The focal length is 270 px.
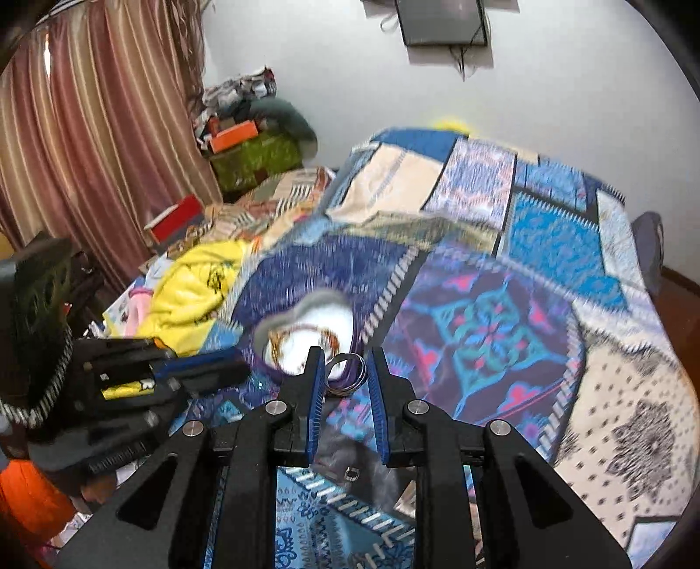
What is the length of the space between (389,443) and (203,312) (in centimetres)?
47.5

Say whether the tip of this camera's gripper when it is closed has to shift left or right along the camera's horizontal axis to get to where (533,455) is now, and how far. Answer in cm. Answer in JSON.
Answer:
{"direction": "right", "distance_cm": 5.1}

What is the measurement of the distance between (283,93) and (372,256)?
172.1 centimetres

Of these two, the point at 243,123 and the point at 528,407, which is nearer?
the point at 528,407

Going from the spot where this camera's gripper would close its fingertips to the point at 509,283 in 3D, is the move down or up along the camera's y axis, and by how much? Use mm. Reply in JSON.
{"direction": "up", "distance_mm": 43}

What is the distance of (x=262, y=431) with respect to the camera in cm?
6.4

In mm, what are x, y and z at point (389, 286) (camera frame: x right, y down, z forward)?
(50, -4, 280)

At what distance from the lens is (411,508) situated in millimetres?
144

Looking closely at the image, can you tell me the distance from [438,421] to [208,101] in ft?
6.42

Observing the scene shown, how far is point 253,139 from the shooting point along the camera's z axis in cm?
132.9

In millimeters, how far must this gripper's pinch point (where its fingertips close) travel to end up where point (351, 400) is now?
103

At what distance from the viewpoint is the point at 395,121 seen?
1.24 metres

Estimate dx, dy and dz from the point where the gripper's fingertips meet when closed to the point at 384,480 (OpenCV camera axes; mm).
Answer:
(31, 107, 35)

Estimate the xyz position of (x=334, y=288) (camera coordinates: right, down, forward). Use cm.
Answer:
(-0.7, -0.2, 29.4)

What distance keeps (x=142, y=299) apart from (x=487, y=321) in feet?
2.51

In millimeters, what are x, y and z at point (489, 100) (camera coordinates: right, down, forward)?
(693, -886, 889)

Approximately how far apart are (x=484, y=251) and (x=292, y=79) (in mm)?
1681

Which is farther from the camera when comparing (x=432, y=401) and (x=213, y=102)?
(x=213, y=102)

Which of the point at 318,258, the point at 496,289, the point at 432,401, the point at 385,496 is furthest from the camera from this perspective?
the point at 318,258

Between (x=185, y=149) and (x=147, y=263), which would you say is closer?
(x=147, y=263)

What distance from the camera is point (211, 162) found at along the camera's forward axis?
152.6 centimetres

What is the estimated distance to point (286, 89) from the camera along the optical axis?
1379mm

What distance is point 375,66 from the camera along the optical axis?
1.04m

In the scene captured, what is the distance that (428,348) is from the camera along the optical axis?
8.95 inches

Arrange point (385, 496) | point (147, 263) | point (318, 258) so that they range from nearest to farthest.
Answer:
point (385, 496) < point (318, 258) < point (147, 263)

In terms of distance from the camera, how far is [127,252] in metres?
1.32

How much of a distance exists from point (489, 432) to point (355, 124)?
1647 mm
